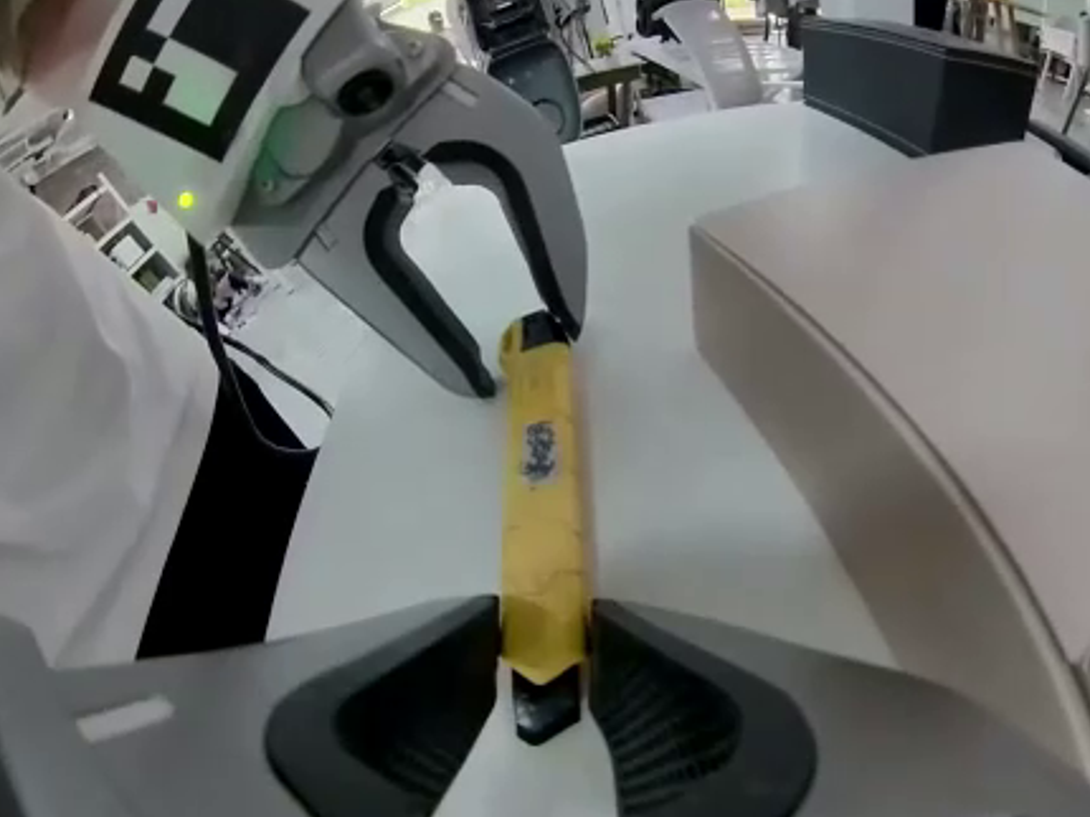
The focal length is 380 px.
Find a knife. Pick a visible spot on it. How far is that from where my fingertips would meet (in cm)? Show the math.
Where the fingertips would meet: pixel (529, 592), depth ≈ 10.7 cm
Knife: pixel (543, 513), depth ≈ 12.1 cm
Forward = object depth - fingertip depth = 12.1 - 10.7 = 1.4 cm
Right of the fingertips ≈ 0.4 cm
Down from the fingertips ≈ -2.0 cm
Straight-line distance = √(forward² + right² + down²) = √(1.4² + 0.4² + (-2.0)²) = 2.5 cm
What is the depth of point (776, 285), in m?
0.091
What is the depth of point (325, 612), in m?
0.139
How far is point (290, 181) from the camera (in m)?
0.103
